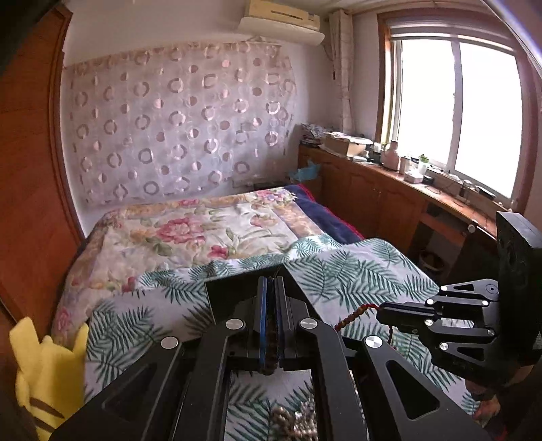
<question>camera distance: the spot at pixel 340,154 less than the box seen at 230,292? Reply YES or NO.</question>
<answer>NO.</answer>
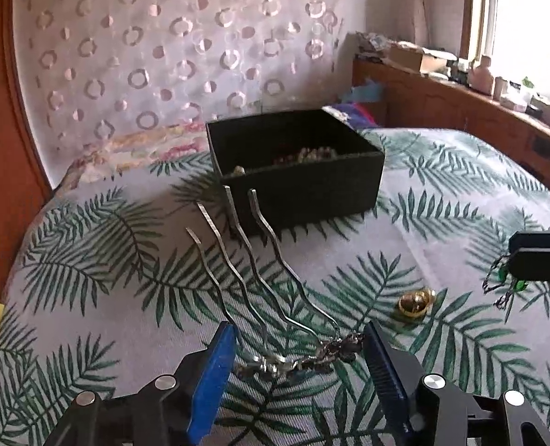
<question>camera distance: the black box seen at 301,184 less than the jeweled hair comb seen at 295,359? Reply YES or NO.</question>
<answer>NO.</answer>
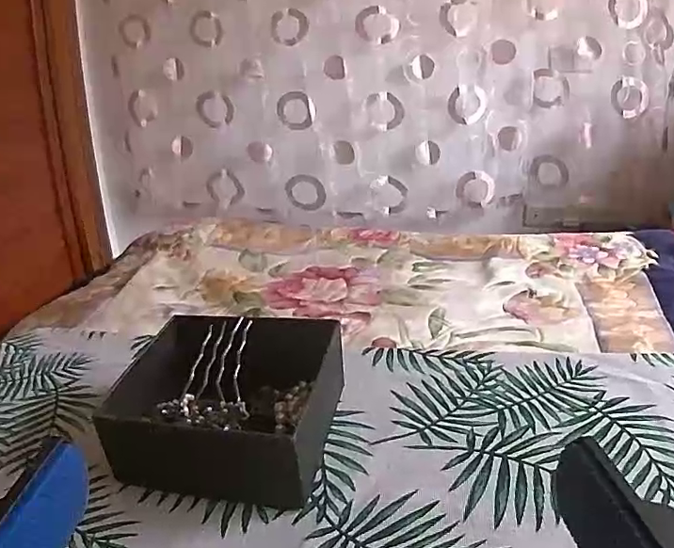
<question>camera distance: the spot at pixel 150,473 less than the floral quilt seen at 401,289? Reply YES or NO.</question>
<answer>YES.</answer>
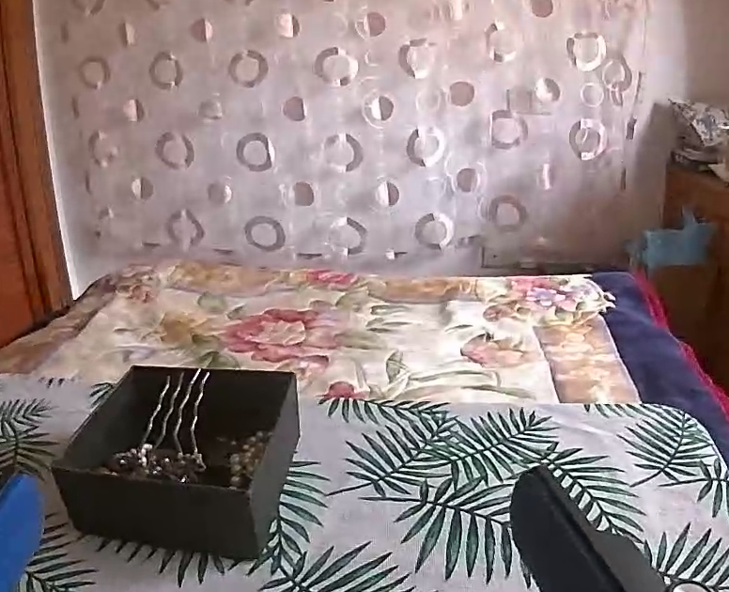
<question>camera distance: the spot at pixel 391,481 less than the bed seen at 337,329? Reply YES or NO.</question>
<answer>YES.</answer>
